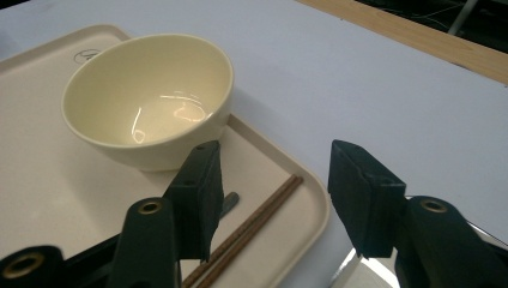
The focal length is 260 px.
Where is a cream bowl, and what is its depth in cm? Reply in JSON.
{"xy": [149, 99], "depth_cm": 25.2}
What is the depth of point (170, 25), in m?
0.356
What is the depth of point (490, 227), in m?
0.185
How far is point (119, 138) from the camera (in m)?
0.228
